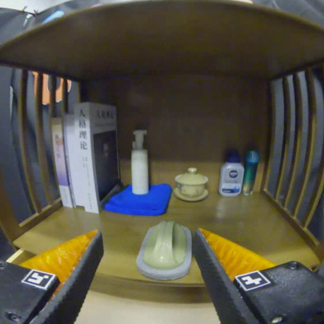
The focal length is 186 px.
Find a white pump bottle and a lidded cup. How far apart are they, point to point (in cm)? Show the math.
White pump bottle: at (139, 163), depth ≈ 47.1 cm
Lidded cup: at (190, 184), depth ≈ 42.6 cm
Gap in the image plane ≈ 13.4 cm
Depth gap = 47.1 - 42.6 = 4.5 cm
Total distance = sqrt(gap in the image plane^2 + depth gap^2) = sqrt(13.4^2 + 4.5^2) = 14.1 cm
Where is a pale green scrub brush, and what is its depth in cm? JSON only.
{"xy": [163, 250], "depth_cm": 21.0}
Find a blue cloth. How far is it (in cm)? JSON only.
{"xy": [139, 201], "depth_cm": 41.0}
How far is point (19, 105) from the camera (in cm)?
27.0
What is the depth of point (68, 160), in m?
0.37
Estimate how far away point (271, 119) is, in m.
0.41
